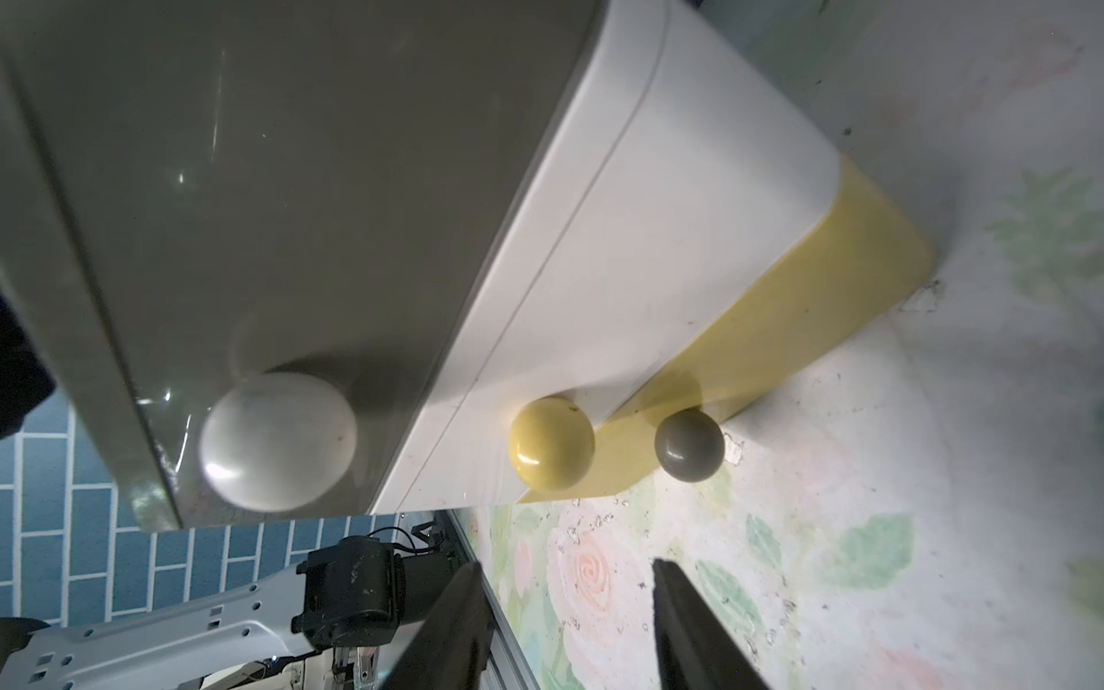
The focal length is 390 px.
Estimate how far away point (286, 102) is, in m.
0.05
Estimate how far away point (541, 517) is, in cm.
32.1
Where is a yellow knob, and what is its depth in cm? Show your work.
Pixel: (550, 443)
Edges: (512, 464), (591, 424)
Apparent span = √((591 − 512)² + (464 − 424)²) = 89 px
Physical span ≈ 2.8 cm
Depth = focal length × physical span ÷ apparent span = 390 × 2.8 ÷ 89 = 12.3 cm
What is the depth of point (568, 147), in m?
0.07
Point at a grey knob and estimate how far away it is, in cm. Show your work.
Pixel: (688, 445)
Edges: (658, 461), (721, 432)
Apparent span = √((721 − 658)² + (461 − 432)²) = 69 px
Physical span ≈ 2.8 cm
Depth = focal length × physical span ÷ apparent span = 390 × 2.8 ÷ 69 = 15.8 cm
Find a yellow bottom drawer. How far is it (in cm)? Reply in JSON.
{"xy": [836, 269], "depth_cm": 11.1}
